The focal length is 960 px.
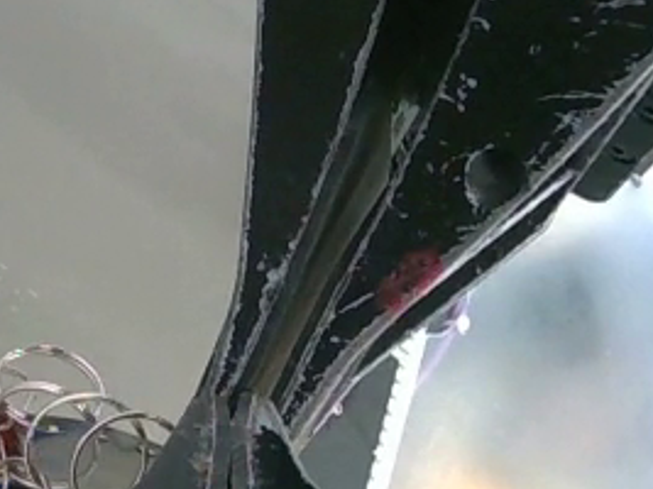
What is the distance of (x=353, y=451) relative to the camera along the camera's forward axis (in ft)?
1.736

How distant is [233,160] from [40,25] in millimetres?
129

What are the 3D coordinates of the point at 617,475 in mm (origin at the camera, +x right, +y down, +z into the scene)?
(206, 166, 697)

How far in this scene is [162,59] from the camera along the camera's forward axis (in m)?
0.536

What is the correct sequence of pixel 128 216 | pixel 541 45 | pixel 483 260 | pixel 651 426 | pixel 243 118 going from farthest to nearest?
pixel 651 426, pixel 243 118, pixel 128 216, pixel 483 260, pixel 541 45

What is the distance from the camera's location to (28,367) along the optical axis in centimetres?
42.0

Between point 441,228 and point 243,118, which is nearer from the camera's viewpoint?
point 441,228

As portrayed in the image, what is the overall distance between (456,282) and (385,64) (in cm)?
6.0

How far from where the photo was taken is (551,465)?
647 mm

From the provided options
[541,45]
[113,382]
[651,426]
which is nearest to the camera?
[541,45]

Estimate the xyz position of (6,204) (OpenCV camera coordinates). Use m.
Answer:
(-0.151, -0.019, 0.438)

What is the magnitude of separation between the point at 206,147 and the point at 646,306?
431mm

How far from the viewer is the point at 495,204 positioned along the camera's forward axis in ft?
0.418

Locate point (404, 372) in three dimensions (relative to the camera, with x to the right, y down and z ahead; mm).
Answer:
(46, 78, 580)

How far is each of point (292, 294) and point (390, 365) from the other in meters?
0.435

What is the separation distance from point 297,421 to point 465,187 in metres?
0.054

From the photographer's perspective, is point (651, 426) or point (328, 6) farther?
point (651, 426)

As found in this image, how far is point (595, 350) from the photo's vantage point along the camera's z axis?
72.9cm

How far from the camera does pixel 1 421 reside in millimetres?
178

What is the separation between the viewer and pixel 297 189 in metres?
0.137

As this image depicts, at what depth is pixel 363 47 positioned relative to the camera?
0.121 m

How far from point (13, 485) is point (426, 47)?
0.368 feet

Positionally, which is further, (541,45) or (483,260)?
(483,260)
